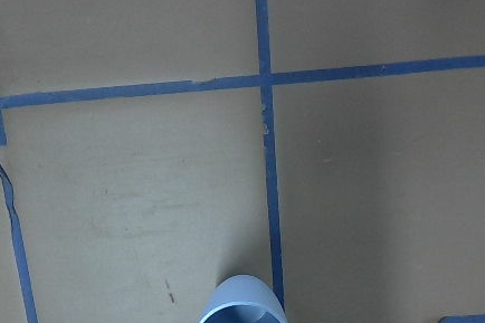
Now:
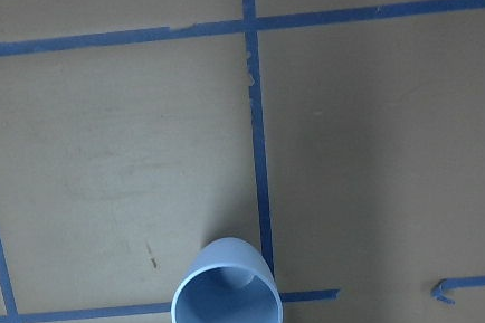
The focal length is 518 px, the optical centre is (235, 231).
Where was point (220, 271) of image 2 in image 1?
[236, 307]
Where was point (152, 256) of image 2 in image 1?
[170, 291]
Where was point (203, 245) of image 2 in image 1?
[219, 281]
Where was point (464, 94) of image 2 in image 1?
[462, 145]
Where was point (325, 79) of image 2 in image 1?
[334, 130]
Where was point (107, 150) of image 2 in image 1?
[131, 191]
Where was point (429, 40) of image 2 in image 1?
[430, 96]
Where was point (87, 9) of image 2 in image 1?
[117, 64]
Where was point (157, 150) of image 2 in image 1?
[177, 192]
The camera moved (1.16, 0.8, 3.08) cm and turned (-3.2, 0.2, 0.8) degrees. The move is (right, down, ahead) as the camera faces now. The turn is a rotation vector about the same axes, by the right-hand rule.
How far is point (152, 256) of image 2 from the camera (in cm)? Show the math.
Match in image 1: (170, 291)
Lens distortion: small
With the camera's turn undone = (170, 291) rotated by (3.2, -0.2, -0.8) degrees = (169, 263)
Parallax in x = 169 - 152 = 17 px
Pixels from centre = 169 - 235 = -66 px
Depth = (focal length * move right - pixels from centre * move ahead) / parallax = (518 * 1.16 - (-66) * 3.08) / 17 = (600.88 - (-203.28)) / 17 = 804.16 / 17 = 47.3 cm
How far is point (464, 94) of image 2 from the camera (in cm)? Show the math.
Match in image 1: (462, 145)
Lens distortion: small
With the camera's turn undone = (462, 145) rotated by (3.2, -0.2, -0.8) degrees = (461, 112)
Parallax in y = 112 - 94 = 18 px
Pixels from centre = 112 - 231 = -119 px
Depth = (focal length * move down - pixels from centre * move ahead) / parallax = (518 * 0.8 - (-119) * 3.08) / 18 = (414.4 - (-366.52)) / 18 = 780.92 / 18 = 43.4 cm
